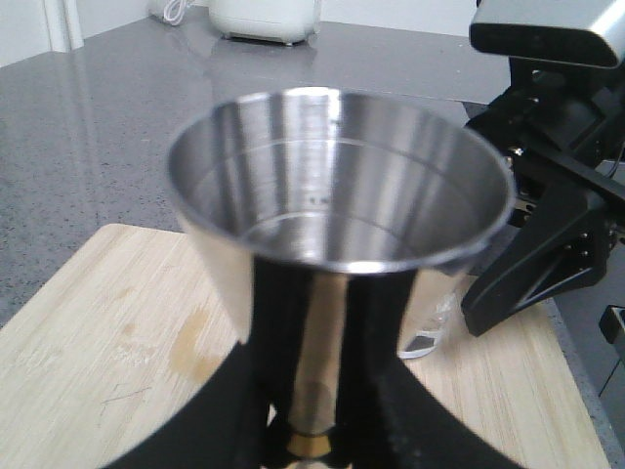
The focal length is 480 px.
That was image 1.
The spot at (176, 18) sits 1018 millimeters from the camera.
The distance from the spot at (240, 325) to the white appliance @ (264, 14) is 908 millimeters.
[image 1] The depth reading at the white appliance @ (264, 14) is 892 millimeters.
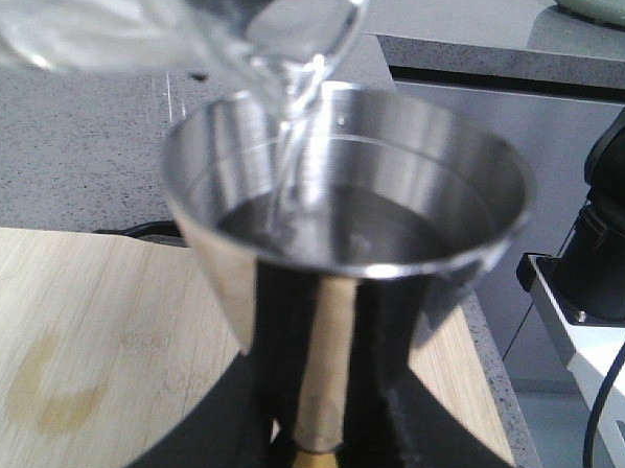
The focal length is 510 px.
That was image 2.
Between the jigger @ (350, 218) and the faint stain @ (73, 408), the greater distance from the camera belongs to the faint stain.
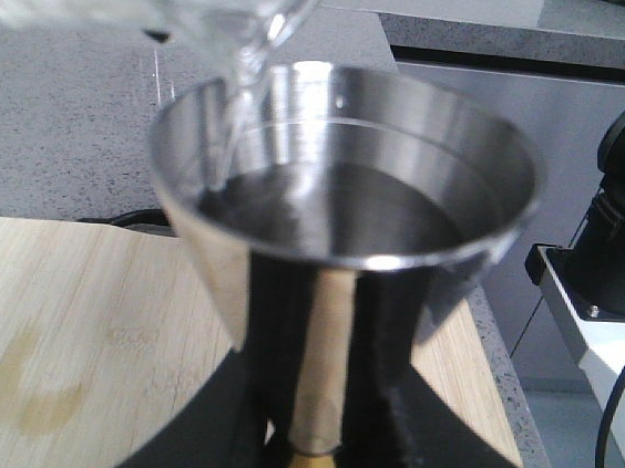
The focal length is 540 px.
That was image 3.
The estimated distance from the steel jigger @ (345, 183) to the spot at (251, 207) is 23 millimeters.
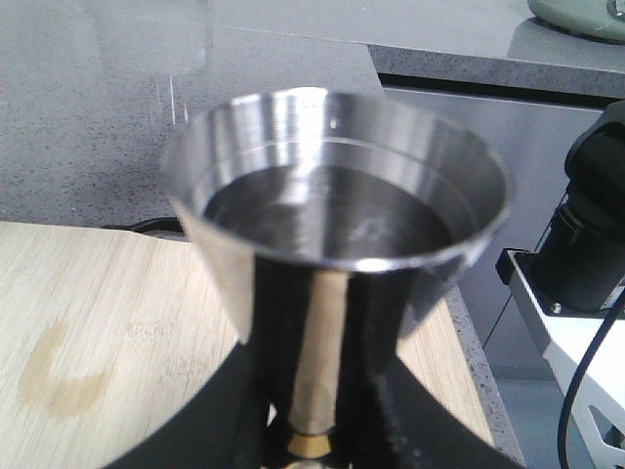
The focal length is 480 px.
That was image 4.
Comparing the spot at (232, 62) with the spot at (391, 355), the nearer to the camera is the spot at (391, 355).
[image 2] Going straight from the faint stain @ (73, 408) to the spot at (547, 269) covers 411 millimeters.
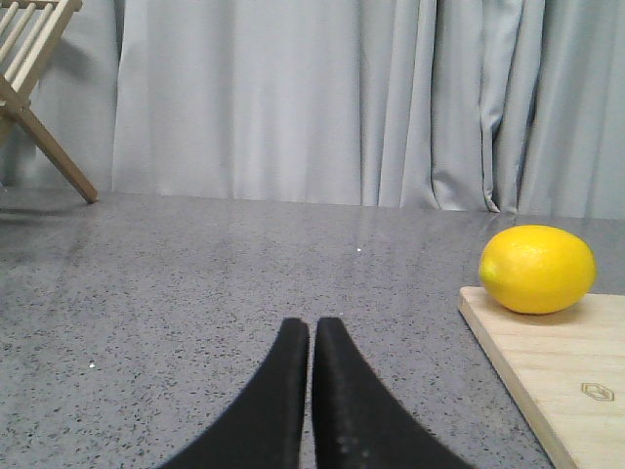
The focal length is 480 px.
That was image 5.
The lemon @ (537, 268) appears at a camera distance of 333 millimeters.
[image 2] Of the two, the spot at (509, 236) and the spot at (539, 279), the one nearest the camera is the spot at (509, 236).
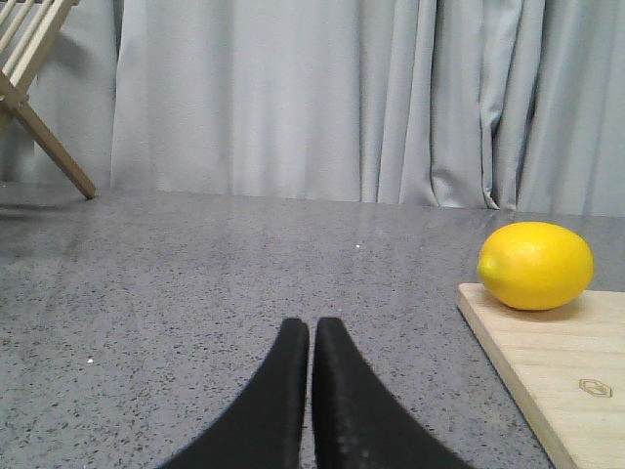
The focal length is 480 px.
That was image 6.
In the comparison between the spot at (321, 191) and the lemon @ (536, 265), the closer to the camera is the lemon @ (536, 265).
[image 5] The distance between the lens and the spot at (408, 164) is 709 millimeters.
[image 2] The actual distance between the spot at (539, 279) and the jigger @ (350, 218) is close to 395 millimeters.
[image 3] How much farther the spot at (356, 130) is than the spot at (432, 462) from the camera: 48 millimeters.
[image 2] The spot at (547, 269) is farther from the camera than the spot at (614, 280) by 69 millimeters.
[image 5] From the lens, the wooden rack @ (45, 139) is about 549 millimeters away.
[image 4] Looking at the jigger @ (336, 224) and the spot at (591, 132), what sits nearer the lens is the jigger @ (336, 224).
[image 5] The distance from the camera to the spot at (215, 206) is 687 millimeters.
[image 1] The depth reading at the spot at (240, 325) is 74 millimeters.
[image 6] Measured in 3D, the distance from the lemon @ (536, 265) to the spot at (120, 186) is 602 millimeters.
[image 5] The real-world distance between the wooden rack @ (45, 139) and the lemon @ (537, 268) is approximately 519 millimeters.
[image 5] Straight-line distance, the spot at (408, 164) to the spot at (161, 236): 365 millimeters.
